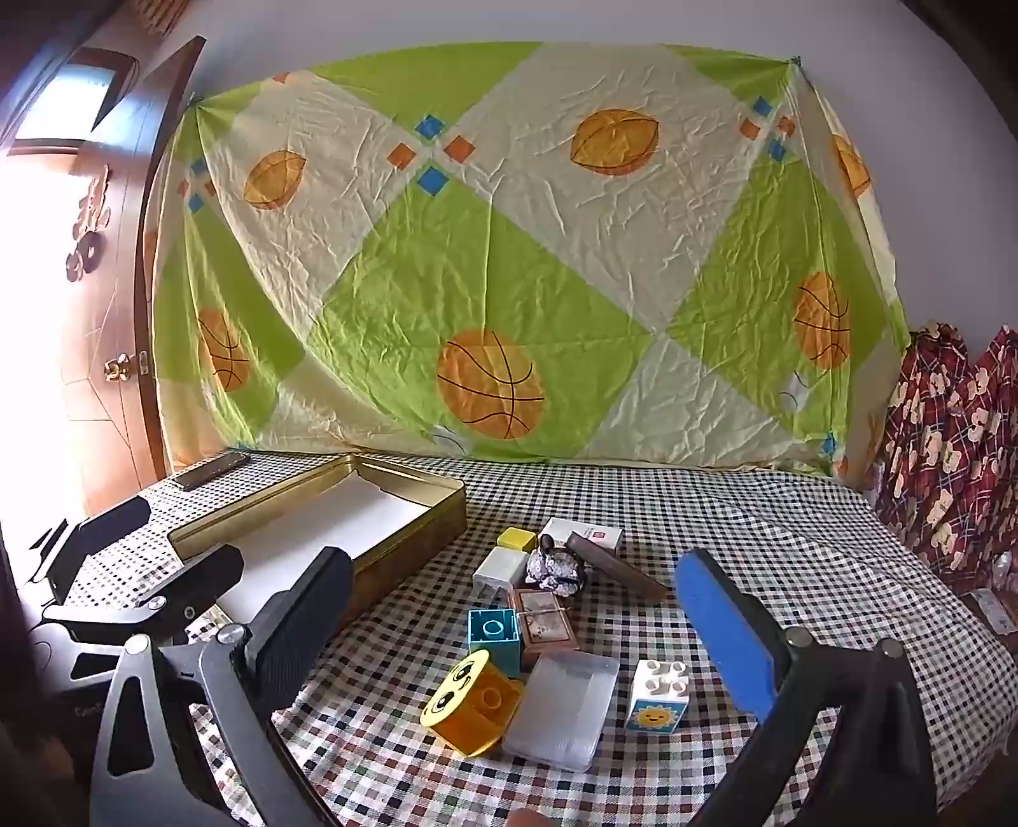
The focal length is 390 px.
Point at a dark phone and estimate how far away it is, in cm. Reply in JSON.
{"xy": [192, 478], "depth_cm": 50.3}
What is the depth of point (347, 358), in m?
0.566
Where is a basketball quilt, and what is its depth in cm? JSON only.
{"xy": [493, 250], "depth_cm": 49.9}
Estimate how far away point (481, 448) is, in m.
0.605
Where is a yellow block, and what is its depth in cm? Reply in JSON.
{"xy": [475, 701], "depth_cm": 17.0}
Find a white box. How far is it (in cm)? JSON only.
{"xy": [609, 538], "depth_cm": 35.9}
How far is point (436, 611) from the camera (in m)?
0.294
